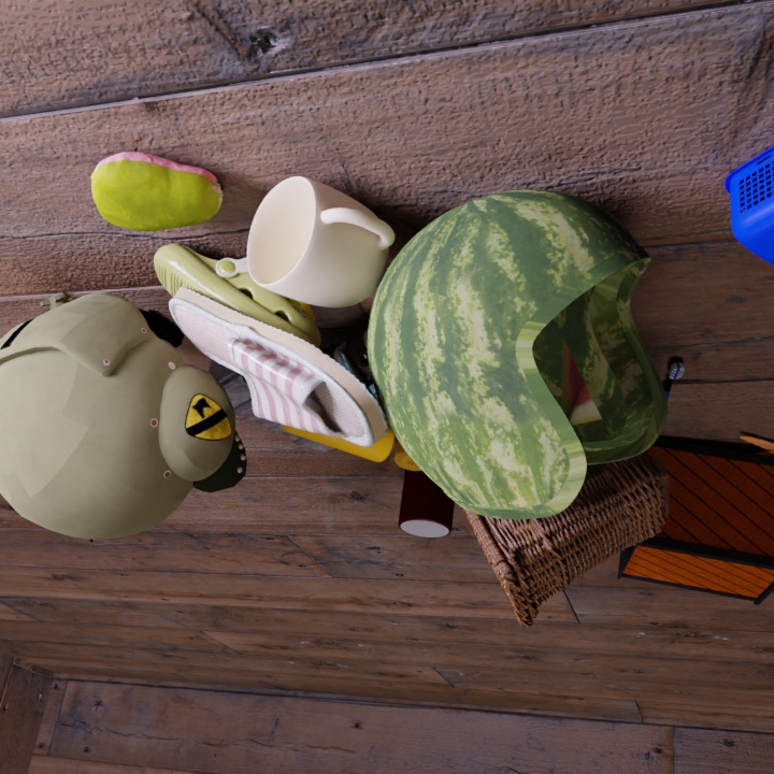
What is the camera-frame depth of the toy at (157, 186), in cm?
83.7
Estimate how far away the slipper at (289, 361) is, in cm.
86.4
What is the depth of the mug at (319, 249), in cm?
82.9
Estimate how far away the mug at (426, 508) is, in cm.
136.6
